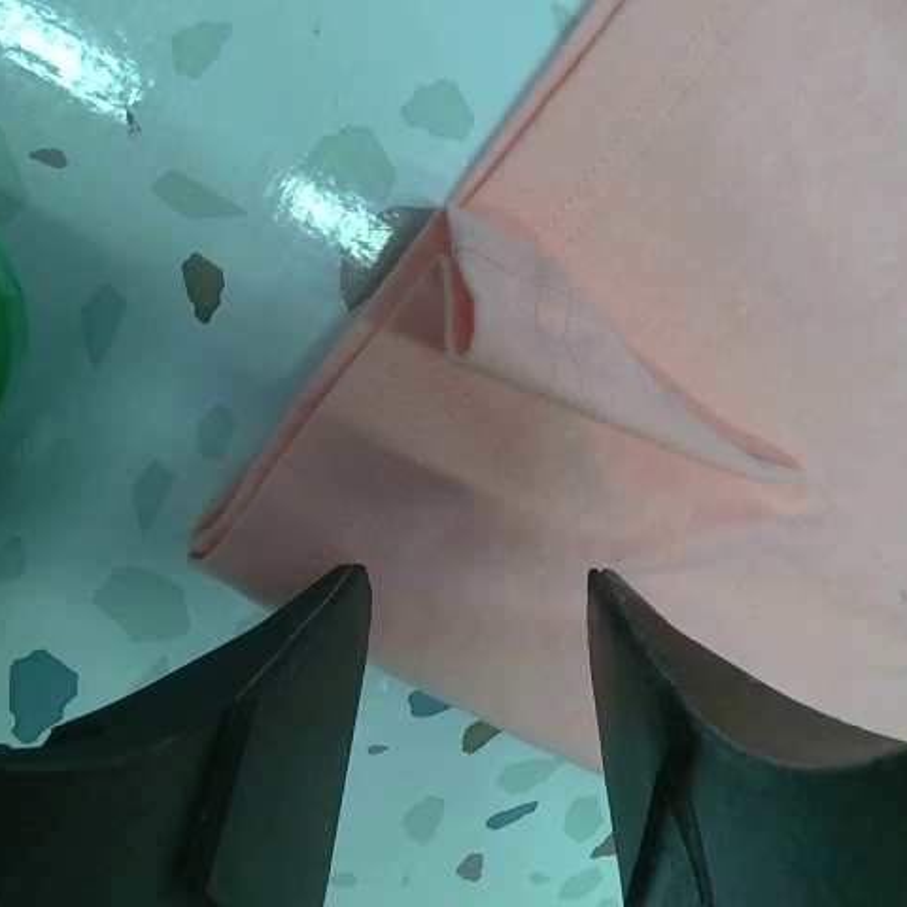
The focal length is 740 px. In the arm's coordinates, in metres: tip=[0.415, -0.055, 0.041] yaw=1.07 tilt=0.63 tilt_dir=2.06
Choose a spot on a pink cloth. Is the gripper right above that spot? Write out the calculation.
Pink cloth: at (745, 339)
Spot straight below the gripper: (432, 525)
Gap right in the picture ≈ 0.086 m
Gap up in the picture ≈ 0.039 m
Picture right, in the arm's axes = (cos(yaw), sin(yaw)) = (cos(1.07), sin(1.07)) = (0.480, 0.877)
Picture up, in the arm's axes = (-sin(yaw), cos(yaw)) = (-0.877, 0.480)
Move = gap right * picture right + gap up * picture up = 0.086 * (0.480, 0.877) + 0.039 * (-0.877, 0.480) = (0.007, 0.094) m
Goal = tip + move = (0.415, -0.055) + (0.007, 0.094) = (0.422, 0.039) m
Length of the move = sqrt(0.007^2 + 0.094^2) = 0.094 m
Lined up (within 0.02 m)? 0.094 >= 0.02, so no
